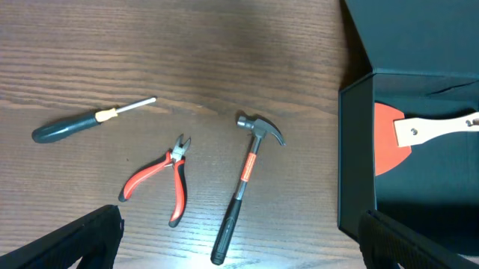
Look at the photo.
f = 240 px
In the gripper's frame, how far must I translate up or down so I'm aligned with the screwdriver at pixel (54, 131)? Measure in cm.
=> down 5.1 cm
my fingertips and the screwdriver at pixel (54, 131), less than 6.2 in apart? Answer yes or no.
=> no
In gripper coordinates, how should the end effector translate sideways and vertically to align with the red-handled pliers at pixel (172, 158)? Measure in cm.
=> left 8.5 cm, down 8.6 cm
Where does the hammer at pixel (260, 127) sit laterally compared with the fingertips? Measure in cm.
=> right 2.4 cm
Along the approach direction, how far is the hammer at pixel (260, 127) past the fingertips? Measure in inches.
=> approximately 8.3 in
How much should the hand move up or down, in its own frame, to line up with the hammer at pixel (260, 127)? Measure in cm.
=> down 5.5 cm
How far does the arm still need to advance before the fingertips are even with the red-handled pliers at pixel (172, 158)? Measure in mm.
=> approximately 187 mm
